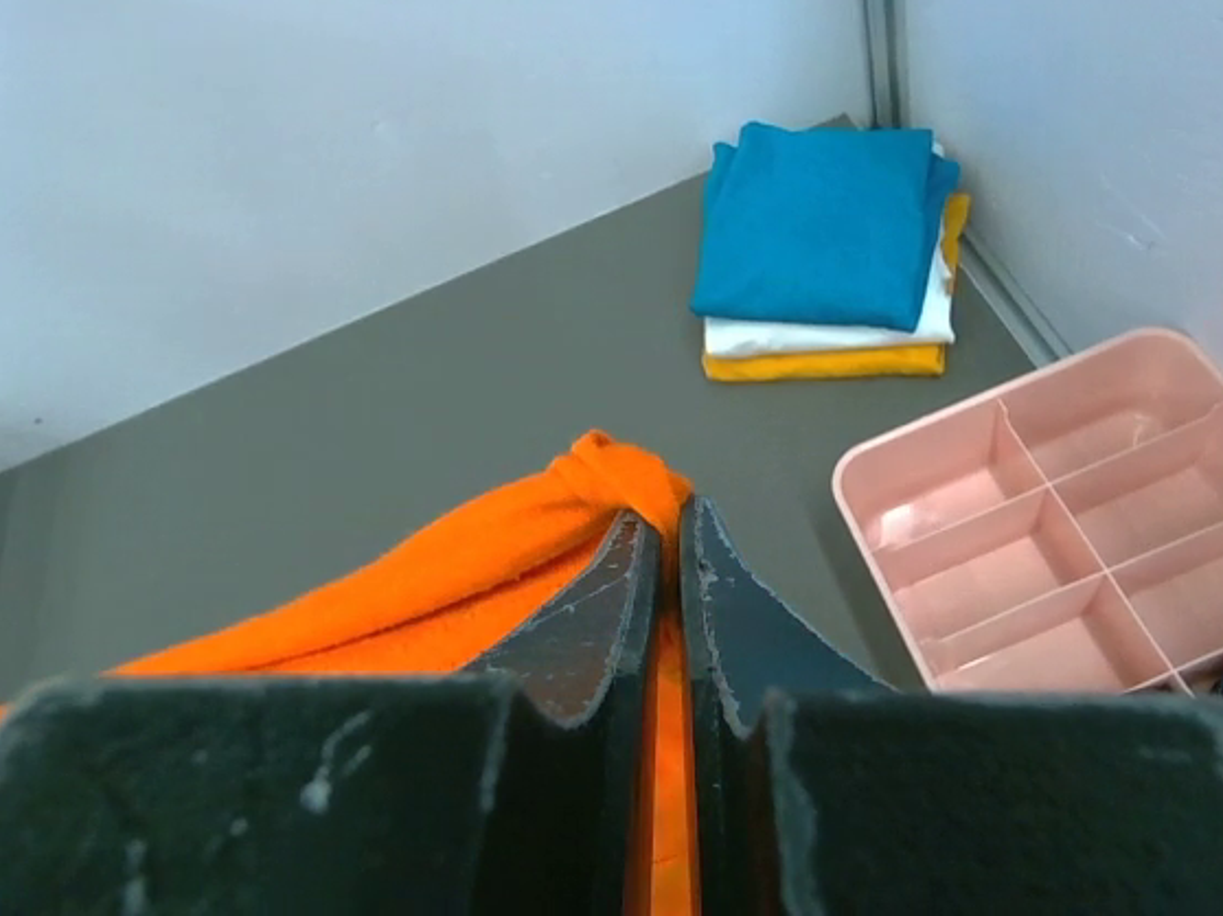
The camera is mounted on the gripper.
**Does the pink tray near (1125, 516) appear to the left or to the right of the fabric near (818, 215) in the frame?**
Right.

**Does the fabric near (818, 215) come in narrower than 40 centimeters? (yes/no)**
Yes.

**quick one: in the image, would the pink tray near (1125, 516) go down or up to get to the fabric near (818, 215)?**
Up.

